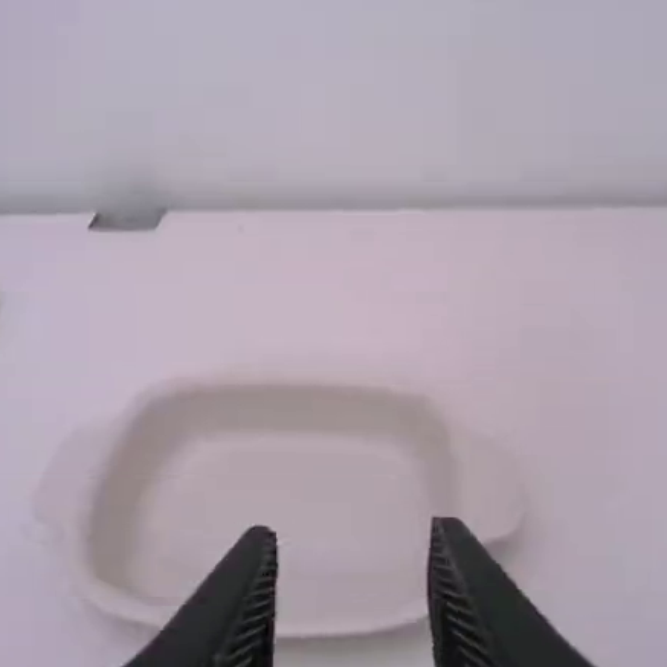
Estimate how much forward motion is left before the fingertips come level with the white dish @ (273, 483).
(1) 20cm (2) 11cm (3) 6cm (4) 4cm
(1)
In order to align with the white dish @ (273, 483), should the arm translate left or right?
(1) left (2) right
(1)
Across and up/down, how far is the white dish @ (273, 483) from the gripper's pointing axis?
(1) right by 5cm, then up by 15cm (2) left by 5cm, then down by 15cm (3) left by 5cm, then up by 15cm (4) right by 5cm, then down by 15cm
(2)
